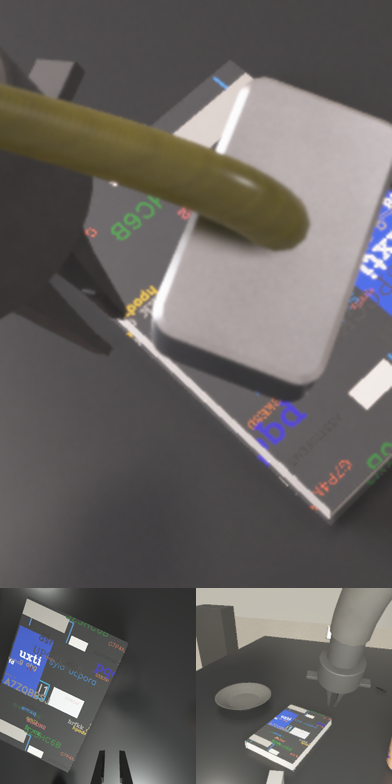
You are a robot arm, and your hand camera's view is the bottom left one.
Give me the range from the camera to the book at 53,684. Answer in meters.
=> 0.205 meters
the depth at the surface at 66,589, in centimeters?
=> 20.9 centimeters
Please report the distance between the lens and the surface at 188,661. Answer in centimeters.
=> 19.4 centimeters
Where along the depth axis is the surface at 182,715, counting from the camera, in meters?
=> 0.203 meters
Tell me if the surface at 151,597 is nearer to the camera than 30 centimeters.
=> yes
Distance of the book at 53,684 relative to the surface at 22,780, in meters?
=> 0.159 meters
